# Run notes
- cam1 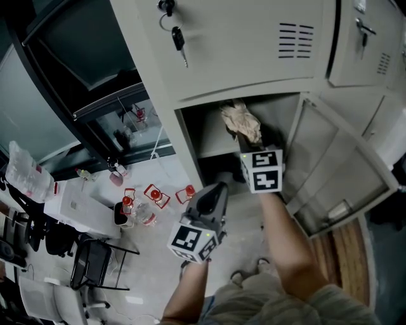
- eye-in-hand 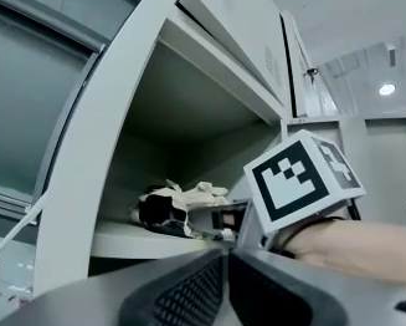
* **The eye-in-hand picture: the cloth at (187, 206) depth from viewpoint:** 24 centimetres
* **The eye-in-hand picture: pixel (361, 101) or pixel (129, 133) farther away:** Pixel (361, 101)
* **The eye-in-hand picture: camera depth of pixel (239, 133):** 39 centimetres
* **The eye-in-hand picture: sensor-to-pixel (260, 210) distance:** 14 centimetres
